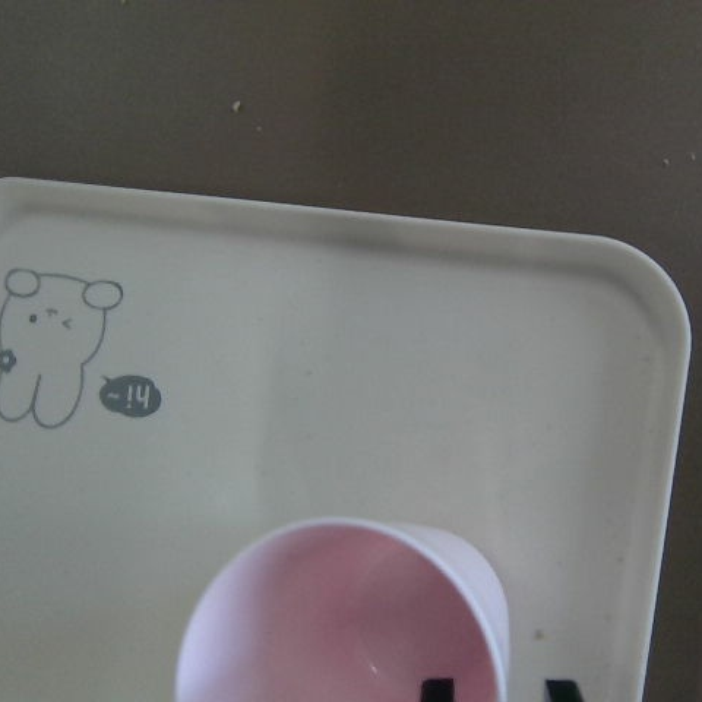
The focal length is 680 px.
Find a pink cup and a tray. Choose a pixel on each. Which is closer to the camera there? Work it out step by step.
Pink cup: at (337, 623), depth ≈ 22.2 cm
Tray: at (337, 366), depth ≈ 24.9 cm
Compare the depths: 22.2 < 24.9
Answer: pink cup
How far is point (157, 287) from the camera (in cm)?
27.2
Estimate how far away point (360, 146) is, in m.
0.263
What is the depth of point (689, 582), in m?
0.213
